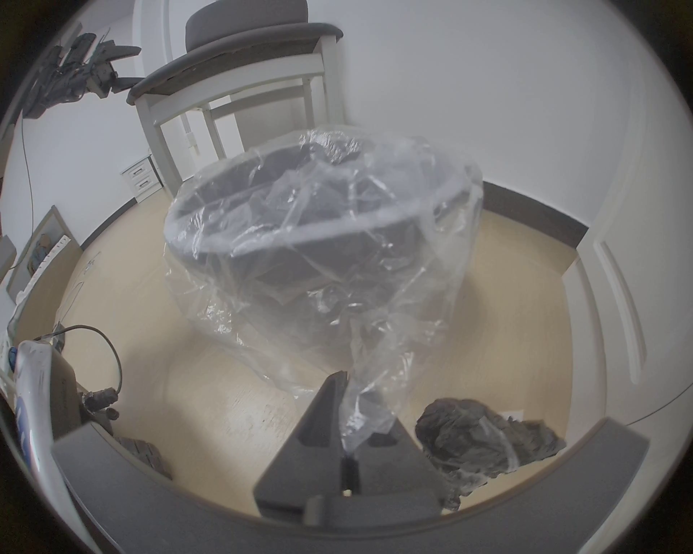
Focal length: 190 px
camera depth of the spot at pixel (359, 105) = 0.51 meters
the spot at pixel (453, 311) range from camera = 0.29 meters
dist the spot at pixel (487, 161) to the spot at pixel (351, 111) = 0.49 meters
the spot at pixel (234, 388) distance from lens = 0.23 meters
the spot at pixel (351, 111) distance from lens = 0.54 meters
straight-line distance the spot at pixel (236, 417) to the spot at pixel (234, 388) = 0.04 meters
